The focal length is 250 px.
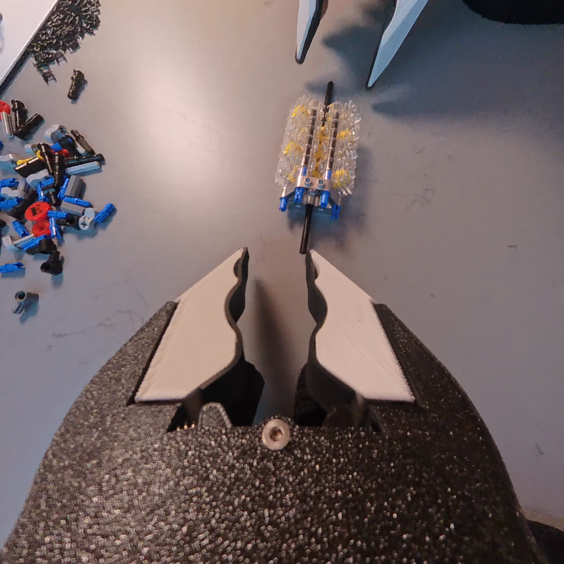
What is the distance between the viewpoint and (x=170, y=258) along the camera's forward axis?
6.55 inches

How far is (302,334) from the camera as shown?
0.508 feet

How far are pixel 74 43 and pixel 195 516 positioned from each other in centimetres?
33.8

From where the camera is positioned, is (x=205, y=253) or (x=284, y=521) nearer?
(x=284, y=521)

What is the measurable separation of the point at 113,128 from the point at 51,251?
10.7 cm

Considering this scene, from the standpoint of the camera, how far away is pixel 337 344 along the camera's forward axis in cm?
7.8

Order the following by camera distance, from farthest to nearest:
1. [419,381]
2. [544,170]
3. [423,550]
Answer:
1. [544,170]
2. [419,381]
3. [423,550]

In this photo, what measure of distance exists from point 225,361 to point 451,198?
19.3 cm

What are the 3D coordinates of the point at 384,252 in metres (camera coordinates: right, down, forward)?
(0.070, -0.020, 0.168)

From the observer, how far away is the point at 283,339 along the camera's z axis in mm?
154

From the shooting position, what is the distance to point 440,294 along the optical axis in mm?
161

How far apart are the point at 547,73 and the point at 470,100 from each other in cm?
7.4

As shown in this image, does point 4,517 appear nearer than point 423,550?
No

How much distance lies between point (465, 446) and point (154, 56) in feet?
1.034

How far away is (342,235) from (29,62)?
0.302 m

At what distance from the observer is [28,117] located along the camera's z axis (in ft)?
0.632

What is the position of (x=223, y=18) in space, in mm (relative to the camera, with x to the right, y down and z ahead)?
(-53, -238, 218)

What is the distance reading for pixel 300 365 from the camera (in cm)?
15.1

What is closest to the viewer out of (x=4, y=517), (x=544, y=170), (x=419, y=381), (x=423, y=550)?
(x=423, y=550)

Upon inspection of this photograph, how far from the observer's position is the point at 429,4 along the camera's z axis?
222 millimetres

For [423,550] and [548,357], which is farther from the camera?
[548,357]

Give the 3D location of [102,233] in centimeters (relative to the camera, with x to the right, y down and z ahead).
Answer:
(-12.5, -3.4, 17.0)

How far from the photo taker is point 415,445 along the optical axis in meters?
0.055
